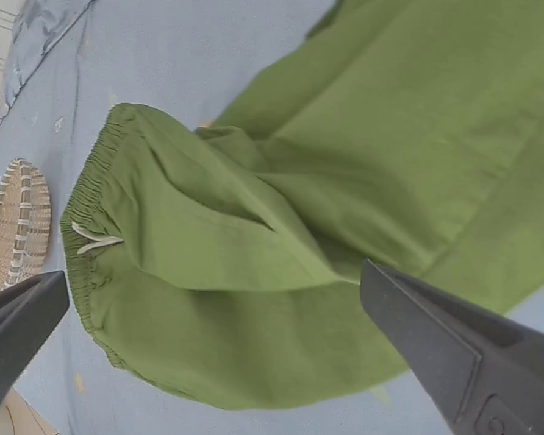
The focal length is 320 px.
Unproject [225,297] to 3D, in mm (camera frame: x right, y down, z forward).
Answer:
(-35, 64, 256)

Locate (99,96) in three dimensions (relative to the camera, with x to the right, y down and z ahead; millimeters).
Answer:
(-279, -186, 435)

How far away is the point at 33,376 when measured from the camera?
54.1 cm

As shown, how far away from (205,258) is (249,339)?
7.7cm

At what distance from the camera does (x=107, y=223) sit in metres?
0.289

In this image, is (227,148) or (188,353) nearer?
(227,148)

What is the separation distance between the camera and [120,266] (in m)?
0.322

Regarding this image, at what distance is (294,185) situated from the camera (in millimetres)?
187

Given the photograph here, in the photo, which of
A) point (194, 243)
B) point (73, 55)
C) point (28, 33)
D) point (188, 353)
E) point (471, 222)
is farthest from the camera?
point (28, 33)

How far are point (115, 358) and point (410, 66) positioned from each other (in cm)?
39.1

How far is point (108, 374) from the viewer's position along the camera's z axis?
0.378 metres

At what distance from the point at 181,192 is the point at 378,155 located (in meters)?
0.123

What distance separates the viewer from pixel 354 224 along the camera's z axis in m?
0.187

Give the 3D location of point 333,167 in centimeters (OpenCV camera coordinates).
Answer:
(3.9, -3.0, 20.0)

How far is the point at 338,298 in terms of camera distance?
21.5cm

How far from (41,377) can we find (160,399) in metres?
0.398

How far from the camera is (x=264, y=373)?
0.738 ft

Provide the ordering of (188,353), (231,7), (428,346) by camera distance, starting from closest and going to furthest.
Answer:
1. (428,346)
2. (188,353)
3. (231,7)

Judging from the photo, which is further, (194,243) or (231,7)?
(231,7)

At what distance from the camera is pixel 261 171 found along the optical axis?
19.8 cm

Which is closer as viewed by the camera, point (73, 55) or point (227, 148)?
point (227, 148)

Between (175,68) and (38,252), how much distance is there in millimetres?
394

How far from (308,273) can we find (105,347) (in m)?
0.285
